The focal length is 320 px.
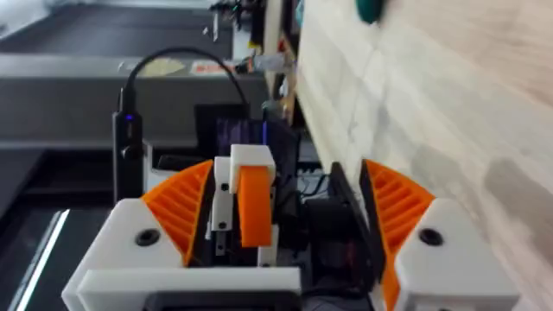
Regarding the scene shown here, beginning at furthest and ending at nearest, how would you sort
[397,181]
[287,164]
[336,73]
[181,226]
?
[287,164] > [336,73] > [397,181] > [181,226]

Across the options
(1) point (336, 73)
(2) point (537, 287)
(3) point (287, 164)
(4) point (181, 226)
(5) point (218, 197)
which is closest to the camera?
(4) point (181, 226)

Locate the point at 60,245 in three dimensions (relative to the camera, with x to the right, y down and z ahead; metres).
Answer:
(-2.046, 0.890, 2.943)

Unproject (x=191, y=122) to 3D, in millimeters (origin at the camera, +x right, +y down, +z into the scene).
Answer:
(-941, -299, 3340)

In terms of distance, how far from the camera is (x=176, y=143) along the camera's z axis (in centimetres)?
342.9

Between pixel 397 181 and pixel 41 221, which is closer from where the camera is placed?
pixel 397 181

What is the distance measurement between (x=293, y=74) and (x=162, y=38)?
4.469 m

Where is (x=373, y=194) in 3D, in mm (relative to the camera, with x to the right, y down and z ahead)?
(44, 21, 151)

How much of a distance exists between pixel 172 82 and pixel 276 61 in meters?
1.914

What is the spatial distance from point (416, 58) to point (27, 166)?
3.715m

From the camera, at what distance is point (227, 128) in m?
1.190

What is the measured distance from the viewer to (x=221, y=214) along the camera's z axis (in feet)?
0.970

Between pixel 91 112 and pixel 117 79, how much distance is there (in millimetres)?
450

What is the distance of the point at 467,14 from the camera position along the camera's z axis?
0.759 feet

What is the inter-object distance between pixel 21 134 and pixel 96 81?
94.3cm

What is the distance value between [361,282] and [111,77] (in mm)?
3225

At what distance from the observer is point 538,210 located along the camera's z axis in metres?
0.179

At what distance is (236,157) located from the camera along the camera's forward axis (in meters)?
0.246

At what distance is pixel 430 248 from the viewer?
111 mm

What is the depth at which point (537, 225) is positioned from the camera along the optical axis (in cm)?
18.0

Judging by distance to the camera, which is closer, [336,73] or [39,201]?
[336,73]

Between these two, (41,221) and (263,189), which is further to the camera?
(41,221)

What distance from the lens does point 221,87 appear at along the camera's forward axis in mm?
3237
